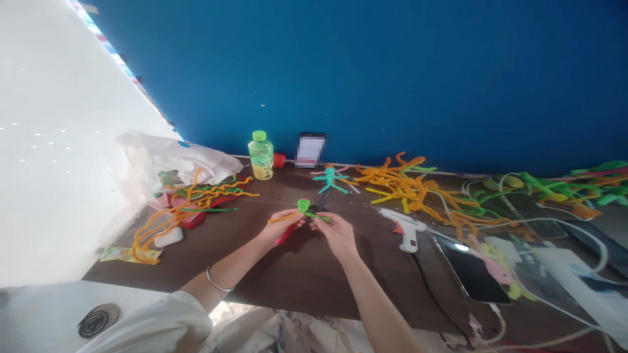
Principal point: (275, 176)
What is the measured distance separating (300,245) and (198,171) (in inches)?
14.67

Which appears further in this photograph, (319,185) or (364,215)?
(319,185)

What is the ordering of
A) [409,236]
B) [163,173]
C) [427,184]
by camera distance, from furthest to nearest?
[427,184] > [163,173] > [409,236]

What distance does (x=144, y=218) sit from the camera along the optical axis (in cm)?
41.1

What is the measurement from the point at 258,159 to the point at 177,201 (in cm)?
29.4

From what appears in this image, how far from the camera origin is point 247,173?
51.2 centimetres

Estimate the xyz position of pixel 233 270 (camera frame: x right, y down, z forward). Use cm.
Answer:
(-7.8, 23.0, 28.7)

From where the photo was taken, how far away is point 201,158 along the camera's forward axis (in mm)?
432

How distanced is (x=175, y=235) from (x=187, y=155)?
0.262 meters

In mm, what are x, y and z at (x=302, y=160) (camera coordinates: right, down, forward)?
(90, -69, 531)

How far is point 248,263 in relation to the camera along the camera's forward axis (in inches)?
11.75

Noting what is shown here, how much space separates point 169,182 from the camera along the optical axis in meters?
0.443

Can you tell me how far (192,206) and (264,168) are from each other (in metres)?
0.239

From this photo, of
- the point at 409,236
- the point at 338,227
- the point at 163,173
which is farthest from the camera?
the point at 163,173

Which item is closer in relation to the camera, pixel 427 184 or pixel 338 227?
pixel 338 227

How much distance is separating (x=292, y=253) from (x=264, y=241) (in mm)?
96

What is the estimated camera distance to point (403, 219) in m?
0.396

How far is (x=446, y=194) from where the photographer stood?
17.98 inches

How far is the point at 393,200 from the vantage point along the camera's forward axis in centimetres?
46.1

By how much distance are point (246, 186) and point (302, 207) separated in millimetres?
210

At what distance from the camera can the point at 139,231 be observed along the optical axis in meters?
0.334

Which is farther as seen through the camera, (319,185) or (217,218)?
(319,185)

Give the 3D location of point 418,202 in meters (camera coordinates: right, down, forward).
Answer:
(0.386, 0.095, 0.427)
